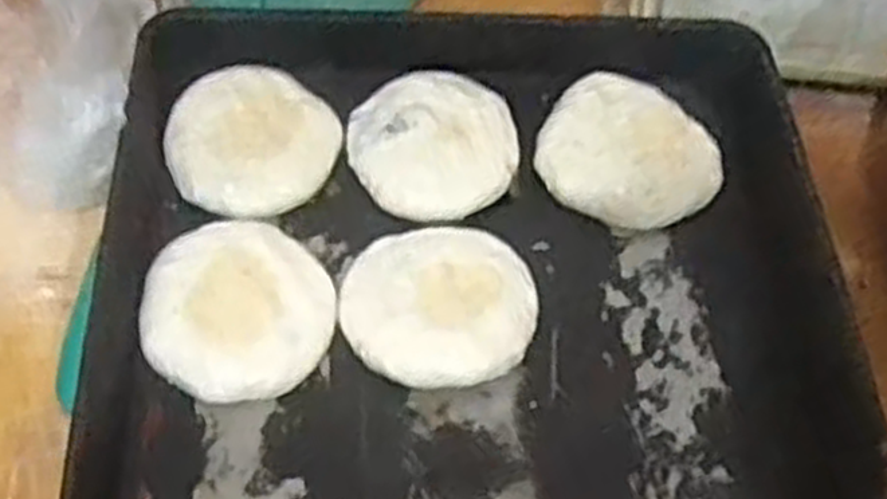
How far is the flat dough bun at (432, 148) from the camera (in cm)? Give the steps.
Edge pixels: (345, 147), (519, 147)
Real span ≈ 11.5 cm
Span in pixels = 519 − 345 = 174 px
Focal length ≈ 1080 px
Depth = focal length × real span ÷ span in pixels = 1080 × 11.5 ÷ 174 = 71.4 cm
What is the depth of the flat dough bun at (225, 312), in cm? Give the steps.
Edge pixels: (138, 316), (336, 316)
Real span ≈ 11.8 cm
Span in pixels = 336 − 138 = 198 px
Depth = focal length × real span ÷ span in pixels = 1080 × 11.8 ÷ 198 = 64.4 cm
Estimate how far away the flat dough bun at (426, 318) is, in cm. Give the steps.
Edge pixels: (338, 308), (538, 308)
Real span ≈ 12.0 cm
Span in pixels = 538 − 338 = 200 px
Depth = focal length × real span ÷ span in pixels = 1080 × 12.0 ÷ 200 = 64.8 cm
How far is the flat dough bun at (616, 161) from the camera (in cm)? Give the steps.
Edge pixels: (533, 157), (722, 157)
Real span ≈ 12.4 cm
Span in pixels = 722 − 533 = 189 px
Depth = focal length × real span ÷ span in pixels = 1080 × 12.4 ÷ 189 = 70.9 cm
